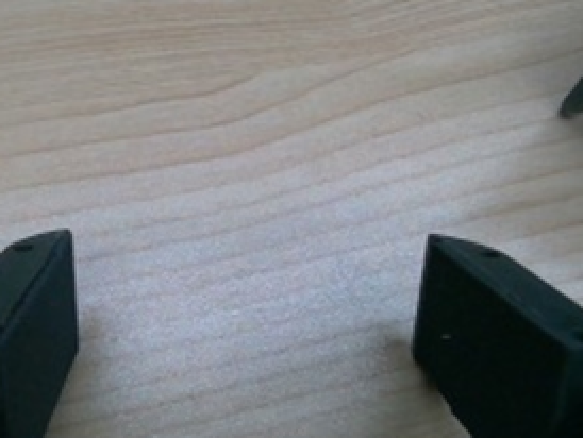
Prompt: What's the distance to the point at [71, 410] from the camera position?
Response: 97 millimeters

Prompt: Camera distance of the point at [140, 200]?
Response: 121 millimeters

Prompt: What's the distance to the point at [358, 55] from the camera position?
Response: 152 millimeters

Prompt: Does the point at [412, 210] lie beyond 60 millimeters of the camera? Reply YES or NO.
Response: YES

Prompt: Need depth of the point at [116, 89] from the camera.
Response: 136 millimeters

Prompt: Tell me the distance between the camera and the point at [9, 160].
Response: 121 millimeters

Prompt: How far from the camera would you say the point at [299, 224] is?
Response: 124 millimeters

